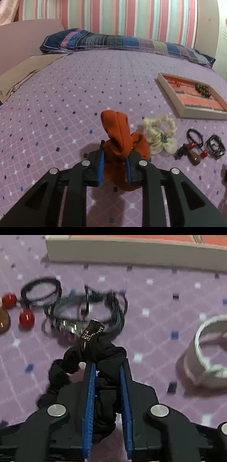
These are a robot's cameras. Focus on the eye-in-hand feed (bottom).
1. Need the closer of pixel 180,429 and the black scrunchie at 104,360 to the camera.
pixel 180,429
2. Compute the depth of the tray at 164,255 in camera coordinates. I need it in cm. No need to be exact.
25 cm
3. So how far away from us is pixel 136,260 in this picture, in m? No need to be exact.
0.26 m
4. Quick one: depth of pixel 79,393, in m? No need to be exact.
0.10 m
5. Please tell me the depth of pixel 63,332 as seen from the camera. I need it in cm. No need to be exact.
19 cm
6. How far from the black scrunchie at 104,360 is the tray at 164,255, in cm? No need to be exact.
18 cm
